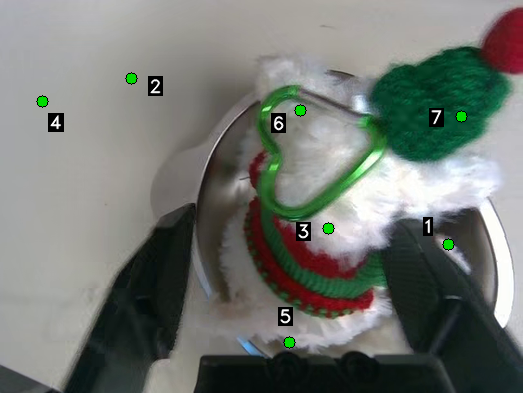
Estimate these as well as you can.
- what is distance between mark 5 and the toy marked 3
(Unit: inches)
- Close to 2.0 in.
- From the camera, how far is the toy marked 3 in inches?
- The camera is 4.0 in from the toy marked 3.
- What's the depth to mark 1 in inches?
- I'd estimate 4.8 in.
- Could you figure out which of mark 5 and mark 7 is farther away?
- Mark 5 is deeper.
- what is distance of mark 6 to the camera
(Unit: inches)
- Its depth is about 3.9 in.
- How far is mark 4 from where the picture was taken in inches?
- Roughly 8.8 in from the viewpoint.
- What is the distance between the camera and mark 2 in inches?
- About 8.1 in from the camera.
